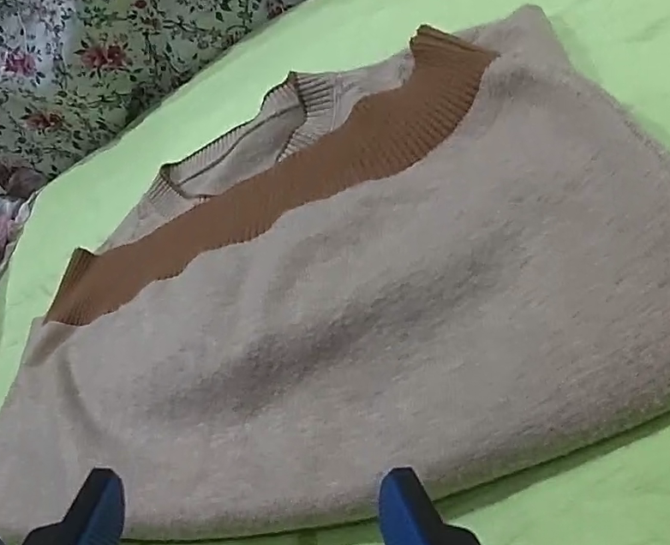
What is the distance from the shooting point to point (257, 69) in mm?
473

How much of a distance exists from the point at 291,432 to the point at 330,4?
1.366 feet

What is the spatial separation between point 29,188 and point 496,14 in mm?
649

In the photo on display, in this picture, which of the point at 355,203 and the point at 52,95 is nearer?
the point at 355,203

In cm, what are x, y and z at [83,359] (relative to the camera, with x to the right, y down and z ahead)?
(-16.8, 5.6, 32.3)

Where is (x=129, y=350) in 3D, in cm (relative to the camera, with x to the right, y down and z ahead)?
(-12.1, 4.5, 29.3)

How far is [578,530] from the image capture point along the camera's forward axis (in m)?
0.132

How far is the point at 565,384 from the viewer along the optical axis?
16.0 cm

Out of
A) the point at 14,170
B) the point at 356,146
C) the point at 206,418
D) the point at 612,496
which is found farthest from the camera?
the point at 14,170

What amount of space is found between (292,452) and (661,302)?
152mm

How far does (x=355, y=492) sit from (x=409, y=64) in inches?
10.97

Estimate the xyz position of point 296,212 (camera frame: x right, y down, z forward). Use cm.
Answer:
(-2.0, -3.2, 28.6)

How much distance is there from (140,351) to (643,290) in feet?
0.830

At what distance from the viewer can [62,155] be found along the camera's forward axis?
0.641 metres

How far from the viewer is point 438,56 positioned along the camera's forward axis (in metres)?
0.302

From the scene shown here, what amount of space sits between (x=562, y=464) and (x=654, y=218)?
0.299ft

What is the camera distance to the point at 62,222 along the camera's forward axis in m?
0.560

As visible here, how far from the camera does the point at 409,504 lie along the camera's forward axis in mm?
100

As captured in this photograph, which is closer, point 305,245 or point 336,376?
point 336,376

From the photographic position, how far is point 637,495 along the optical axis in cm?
12.6

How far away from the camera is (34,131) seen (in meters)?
0.602

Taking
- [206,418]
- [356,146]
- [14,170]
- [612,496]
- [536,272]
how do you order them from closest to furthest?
[612,496] → [536,272] → [206,418] → [356,146] → [14,170]

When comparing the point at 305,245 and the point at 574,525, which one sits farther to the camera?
the point at 305,245
